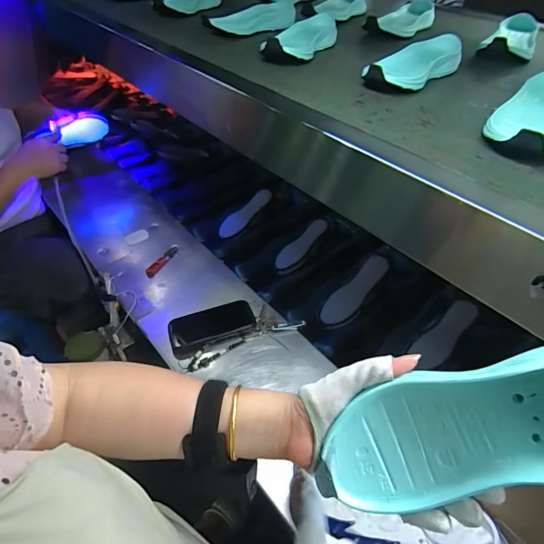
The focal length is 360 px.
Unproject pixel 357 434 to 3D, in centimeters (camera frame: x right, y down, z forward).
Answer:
(6.7, 12.6, 28.2)

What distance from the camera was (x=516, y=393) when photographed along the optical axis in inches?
9.01

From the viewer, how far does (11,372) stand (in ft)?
0.688

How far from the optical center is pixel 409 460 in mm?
266

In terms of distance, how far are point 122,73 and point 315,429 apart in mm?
825

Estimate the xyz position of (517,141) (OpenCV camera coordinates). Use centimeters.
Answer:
(25.4, -13.6, 37.6)

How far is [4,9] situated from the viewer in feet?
2.622

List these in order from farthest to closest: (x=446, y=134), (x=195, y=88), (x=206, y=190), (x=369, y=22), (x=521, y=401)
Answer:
(x=206, y=190) > (x=369, y=22) > (x=195, y=88) > (x=446, y=134) > (x=521, y=401)

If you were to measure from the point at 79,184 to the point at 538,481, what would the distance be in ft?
3.880

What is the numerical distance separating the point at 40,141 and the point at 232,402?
87.1 centimetres

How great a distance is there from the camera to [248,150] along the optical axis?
552 millimetres

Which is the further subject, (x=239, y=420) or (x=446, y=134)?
(x=446, y=134)

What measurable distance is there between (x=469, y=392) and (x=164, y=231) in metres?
0.831

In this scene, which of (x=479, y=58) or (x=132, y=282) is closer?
(x=479, y=58)

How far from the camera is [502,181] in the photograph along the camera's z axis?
376 millimetres

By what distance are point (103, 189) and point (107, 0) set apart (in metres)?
0.474

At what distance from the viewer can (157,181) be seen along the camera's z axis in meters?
1.219

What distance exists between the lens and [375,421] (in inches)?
10.99

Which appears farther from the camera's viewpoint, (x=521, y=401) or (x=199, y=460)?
(x=199, y=460)

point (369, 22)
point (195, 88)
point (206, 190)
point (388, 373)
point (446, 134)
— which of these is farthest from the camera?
point (206, 190)

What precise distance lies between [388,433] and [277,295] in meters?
0.585

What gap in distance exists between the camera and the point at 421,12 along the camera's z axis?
2.494ft

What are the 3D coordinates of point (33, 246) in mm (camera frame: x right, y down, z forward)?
(-602, -64, 916)
